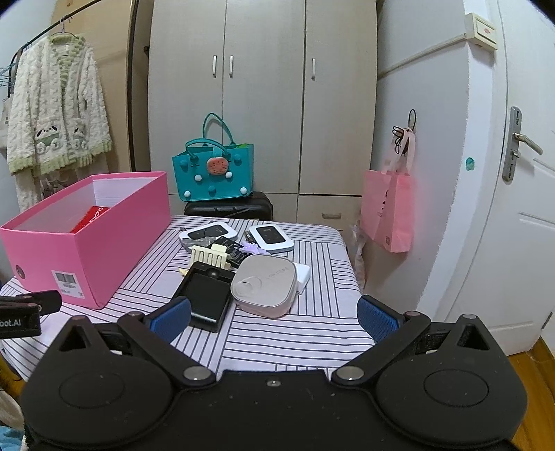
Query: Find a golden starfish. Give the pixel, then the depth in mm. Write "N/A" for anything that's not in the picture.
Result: N/A
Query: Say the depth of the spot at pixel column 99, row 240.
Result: 266 millimetres
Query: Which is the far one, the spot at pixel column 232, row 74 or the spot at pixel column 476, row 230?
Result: The spot at pixel column 232, row 74
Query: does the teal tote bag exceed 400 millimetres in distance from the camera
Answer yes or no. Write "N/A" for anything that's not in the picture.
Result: Yes
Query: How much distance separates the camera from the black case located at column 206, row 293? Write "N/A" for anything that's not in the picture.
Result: 296 millimetres
